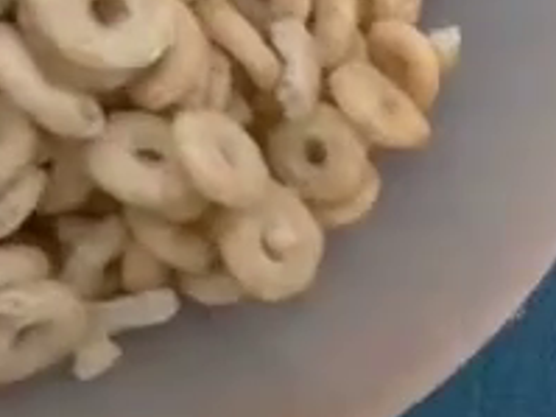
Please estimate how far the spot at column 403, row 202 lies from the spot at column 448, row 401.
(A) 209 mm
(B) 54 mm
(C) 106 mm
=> (B) 54 mm
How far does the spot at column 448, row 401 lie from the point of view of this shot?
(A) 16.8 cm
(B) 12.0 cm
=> (A) 16.8 cm
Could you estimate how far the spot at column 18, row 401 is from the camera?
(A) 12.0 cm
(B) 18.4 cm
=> (A) 12.0 cm
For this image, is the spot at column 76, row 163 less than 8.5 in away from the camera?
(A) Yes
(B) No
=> (A) Yes
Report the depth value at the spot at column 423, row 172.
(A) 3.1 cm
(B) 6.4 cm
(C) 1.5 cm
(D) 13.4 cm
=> (D) 13.4 cm
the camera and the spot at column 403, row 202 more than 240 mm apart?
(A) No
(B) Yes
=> (A) No
